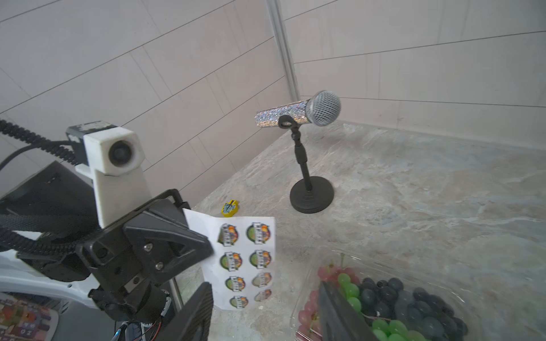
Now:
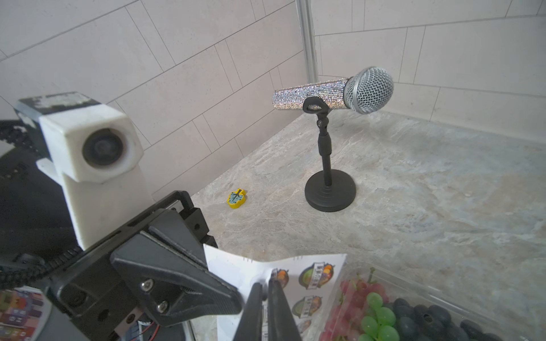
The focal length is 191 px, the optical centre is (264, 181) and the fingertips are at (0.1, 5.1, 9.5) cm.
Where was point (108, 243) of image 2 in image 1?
[121, 221]
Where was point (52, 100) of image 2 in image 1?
[88, 126]
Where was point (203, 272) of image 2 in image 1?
[186, 230]
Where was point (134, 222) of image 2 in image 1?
[138, 209]
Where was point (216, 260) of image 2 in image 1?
[192, 218]
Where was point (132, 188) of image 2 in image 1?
[136, 185]
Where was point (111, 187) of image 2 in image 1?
[122, 182]
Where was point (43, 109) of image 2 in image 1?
[84, 131]
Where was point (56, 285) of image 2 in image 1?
[88, 244]
